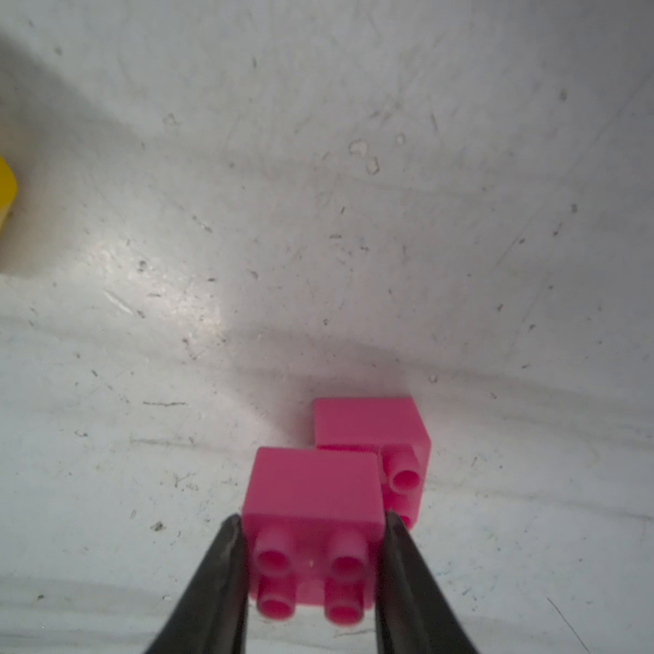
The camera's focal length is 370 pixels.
The pink brick at (314,514) appears at a camera distance of 7.5 centimeters.
The breadth of the pink brick at (314,514) is about 2.8 centimeters.
